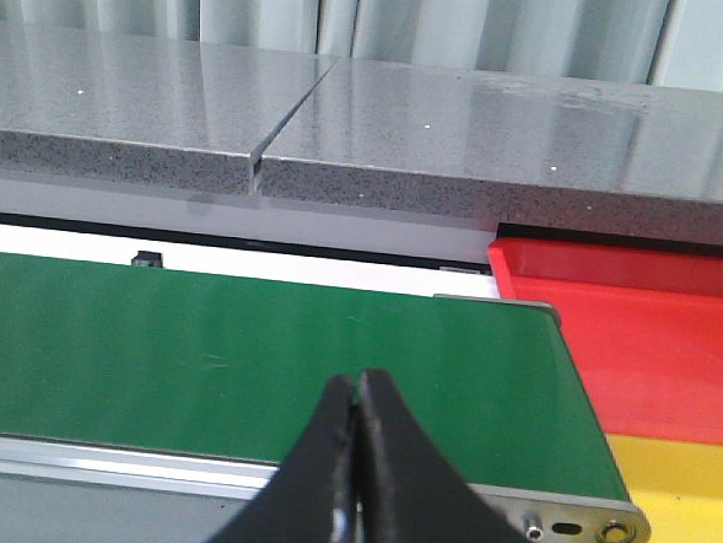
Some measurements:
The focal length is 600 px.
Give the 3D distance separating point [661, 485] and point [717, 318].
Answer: 0.235m
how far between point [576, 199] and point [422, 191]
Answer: 0.125m
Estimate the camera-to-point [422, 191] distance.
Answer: 0.507m
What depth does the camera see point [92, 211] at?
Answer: 0.566m
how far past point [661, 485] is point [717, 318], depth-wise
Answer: 0.177m
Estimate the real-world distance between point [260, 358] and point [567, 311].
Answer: 0.295m
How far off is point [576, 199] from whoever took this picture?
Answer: 0.495m
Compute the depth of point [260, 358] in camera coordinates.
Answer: 0.304m
